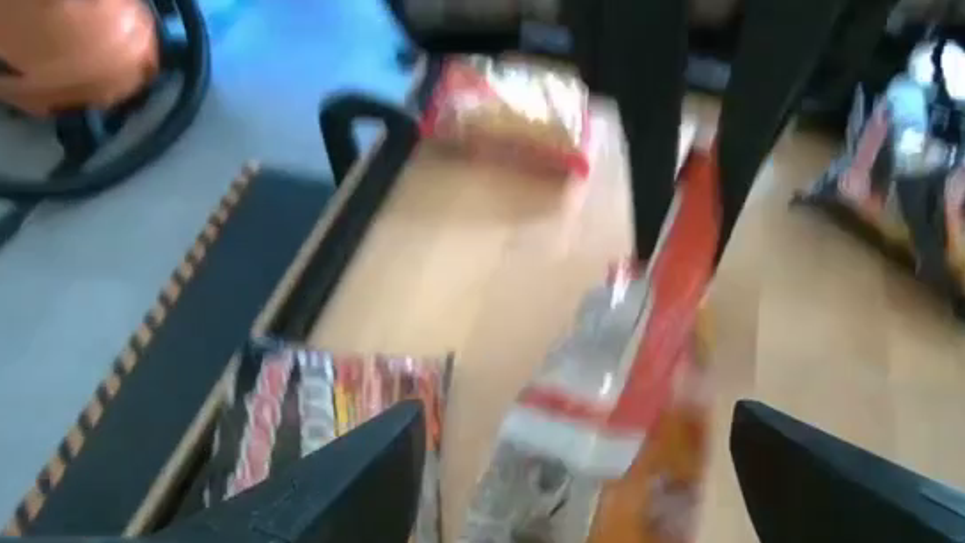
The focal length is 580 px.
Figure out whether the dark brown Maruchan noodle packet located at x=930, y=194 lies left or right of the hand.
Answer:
right
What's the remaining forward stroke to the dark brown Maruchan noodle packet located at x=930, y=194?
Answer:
roughly 30.2 centimeters
